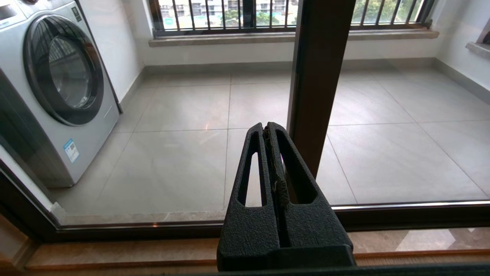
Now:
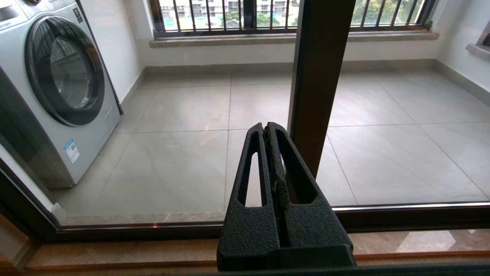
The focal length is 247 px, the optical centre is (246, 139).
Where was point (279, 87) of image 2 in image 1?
[279, 86]
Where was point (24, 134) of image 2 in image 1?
[23, 133]
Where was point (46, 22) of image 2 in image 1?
[45, 21]
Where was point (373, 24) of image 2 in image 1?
[373, 23]
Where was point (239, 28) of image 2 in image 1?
[239, 27]
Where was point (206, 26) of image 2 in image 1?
[205, 25]
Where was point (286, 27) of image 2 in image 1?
[286, 25]
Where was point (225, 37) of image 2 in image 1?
[224, 36]
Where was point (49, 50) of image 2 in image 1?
[47, 49]
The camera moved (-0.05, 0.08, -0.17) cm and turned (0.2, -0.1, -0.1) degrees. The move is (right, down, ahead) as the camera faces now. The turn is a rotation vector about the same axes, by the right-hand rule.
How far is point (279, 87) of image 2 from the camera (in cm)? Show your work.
Match in image 1: (279, 86)
Lens distortion: small
Without the rotation = (279, 86) rotated by (-0.2, 0.1, 0.1) degrees = (280, 87)
Disparity in x = 280 - 279 = 1 px, too small to triangulate
Estimated depth: about 174.7 cm
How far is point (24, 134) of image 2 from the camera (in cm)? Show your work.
Match in image 1: (23, 133)
Lens distortion: small
Without the rotation = (23, 133) rotated by (-0.2, 0.1, 0.1) degrees = (24, 133)
Disparity in y = 133 - 134 = -1 px, too small to triangulate
Estimated depth: about 99.1 cm
